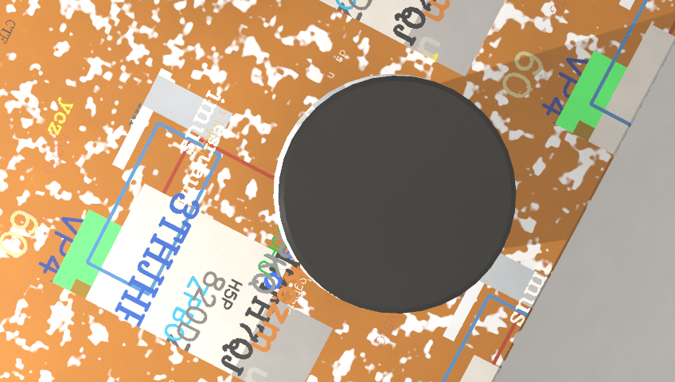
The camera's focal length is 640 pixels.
Question: closer one? the jar located at x=395, y=193 / the surface at x=526, y=310
Tell me briefly.
Answer: The jar located at x=395, y=193, I think.

Question: Estimate depth: the surface at x=267, y=168. Tell me briefly.
Answer: 13.0 in or so.

Question: Work out how far the surface at x=318, y=136 is from the camera's viewpoint. Tell me briefly.
Answer: Maybe 7.9 in.

Question: the depth at the surface at x=387, y=172? Tell me briefly.
Answer: Somewhere near 7.9 in.

Question: What's the camera's distance to the surface at x=215, y=43? Answer in a sentence.
Answer: The depth is 12.9 in.

Question: What's the depth of the surface at x=402, y=298 in this frame? Answer in a sentence.
Answer: The camera is 7.9 in from the surface at x=402, y=298.

